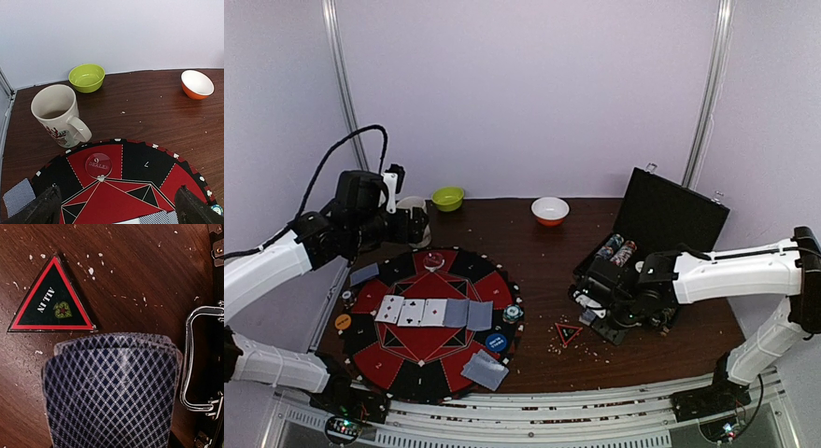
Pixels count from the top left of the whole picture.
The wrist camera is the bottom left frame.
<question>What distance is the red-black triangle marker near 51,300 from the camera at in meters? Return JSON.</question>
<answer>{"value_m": 0.122}</answer>
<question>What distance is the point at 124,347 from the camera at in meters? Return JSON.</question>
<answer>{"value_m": 0.062}</answer>
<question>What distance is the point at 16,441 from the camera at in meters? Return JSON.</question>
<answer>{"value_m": 0.139}</answer>
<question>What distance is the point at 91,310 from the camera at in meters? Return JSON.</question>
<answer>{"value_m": 0.139}</answer>
